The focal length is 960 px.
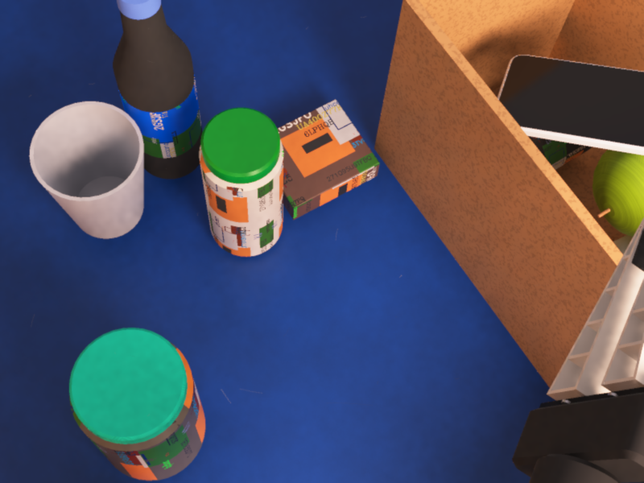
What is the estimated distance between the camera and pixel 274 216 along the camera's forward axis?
2.542 feet

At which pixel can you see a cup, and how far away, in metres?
[92,166], 0.828 metres

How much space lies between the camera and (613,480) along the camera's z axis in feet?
1.40

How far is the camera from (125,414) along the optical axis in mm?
622

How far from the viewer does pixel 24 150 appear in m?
0.86

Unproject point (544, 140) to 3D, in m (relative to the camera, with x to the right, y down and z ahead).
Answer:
(0.186, -0.085, 0.808)

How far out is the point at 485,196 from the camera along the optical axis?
2.344ft

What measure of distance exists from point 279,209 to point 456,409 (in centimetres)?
21.6

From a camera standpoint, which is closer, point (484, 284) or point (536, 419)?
point (536, 419)

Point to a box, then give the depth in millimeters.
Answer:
(323,158), 837 millimeters

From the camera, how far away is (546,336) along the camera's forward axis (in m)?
0.75

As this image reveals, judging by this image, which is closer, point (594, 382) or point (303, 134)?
point (594, 382)

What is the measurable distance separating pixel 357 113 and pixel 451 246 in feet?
0.52

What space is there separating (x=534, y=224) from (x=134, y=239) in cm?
34.8

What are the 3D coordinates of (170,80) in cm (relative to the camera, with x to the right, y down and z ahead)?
(-11.3, -12.0, 71.9)

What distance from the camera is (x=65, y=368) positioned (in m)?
0.78

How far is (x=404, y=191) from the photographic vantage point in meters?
0.86

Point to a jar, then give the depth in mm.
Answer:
(138,403), 625 mm

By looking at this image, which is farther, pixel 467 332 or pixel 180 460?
pixel 467 332

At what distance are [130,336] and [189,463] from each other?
15.4 cm
